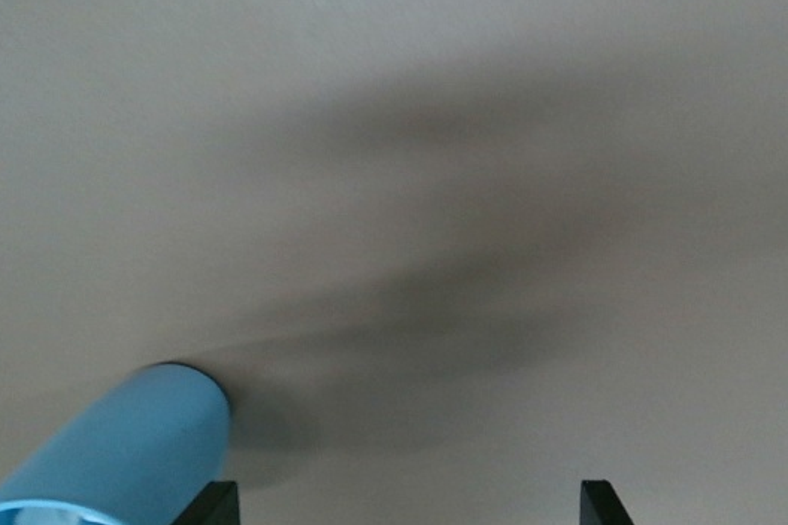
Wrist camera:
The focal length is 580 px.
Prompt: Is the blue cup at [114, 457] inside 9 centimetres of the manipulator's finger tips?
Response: no

